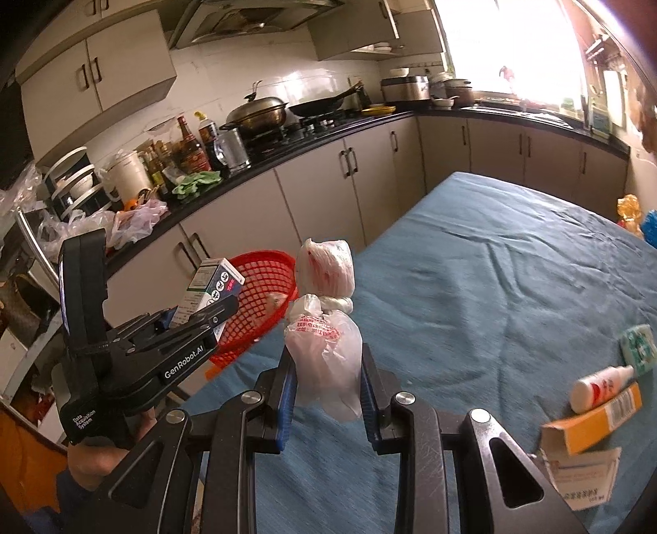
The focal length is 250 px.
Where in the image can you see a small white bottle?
(602, 388)

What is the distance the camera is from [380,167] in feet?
4.08

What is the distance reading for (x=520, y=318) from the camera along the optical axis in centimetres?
20.1

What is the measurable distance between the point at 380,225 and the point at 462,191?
1018 mm

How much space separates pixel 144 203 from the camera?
603mm

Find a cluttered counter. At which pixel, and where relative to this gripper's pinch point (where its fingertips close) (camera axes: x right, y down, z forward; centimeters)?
(263, 164), offset (-21.4, -46.1, 67.9)

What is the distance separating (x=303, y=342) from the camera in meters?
0.10

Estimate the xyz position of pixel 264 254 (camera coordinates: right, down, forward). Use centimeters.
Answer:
(-9.8, -4.8, 41.0)

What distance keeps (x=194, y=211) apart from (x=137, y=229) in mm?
197

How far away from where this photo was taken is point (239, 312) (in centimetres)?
45.4

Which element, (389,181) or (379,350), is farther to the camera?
(389,181)

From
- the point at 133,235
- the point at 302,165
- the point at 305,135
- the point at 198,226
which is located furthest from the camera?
the point at 305,135

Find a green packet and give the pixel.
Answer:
[637,343]

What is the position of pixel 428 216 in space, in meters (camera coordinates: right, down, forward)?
(0.171, -0.108, 0.375)

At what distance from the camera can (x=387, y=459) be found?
0.493 ft

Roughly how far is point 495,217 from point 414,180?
1.38 meters

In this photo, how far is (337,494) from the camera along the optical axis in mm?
137

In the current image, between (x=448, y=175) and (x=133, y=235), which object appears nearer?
(x=133, y=235)

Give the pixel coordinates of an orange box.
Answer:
(596, 419)

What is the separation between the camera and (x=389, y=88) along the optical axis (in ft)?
4.21

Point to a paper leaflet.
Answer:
[583,477]

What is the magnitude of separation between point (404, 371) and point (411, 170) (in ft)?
5.19

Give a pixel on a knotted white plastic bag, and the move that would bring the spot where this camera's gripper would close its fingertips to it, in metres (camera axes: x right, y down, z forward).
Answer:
(325,329), offset (-0.001, -0.017, -0.025)
